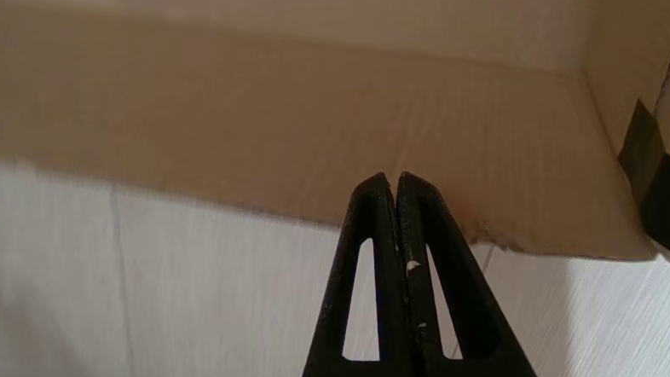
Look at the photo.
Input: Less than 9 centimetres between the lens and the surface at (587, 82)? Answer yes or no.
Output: no
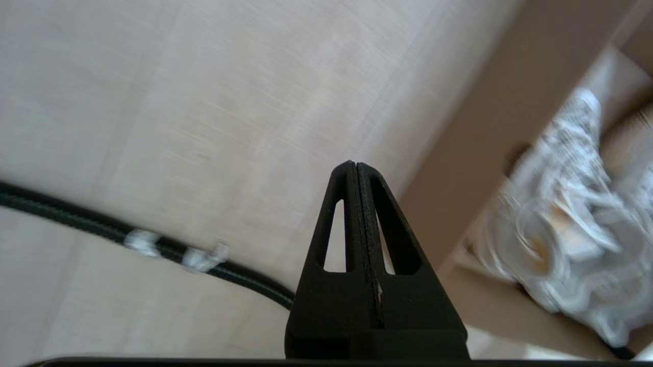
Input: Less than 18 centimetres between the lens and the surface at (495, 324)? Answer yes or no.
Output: no
